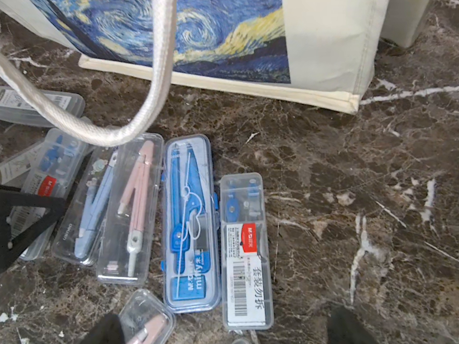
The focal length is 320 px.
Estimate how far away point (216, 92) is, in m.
0.373
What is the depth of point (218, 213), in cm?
29.9
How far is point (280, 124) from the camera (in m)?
0.340
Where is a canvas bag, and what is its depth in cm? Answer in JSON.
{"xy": [264, 0], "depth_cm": 21.6}
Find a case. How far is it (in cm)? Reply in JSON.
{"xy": [192, 292], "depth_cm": 26.9}
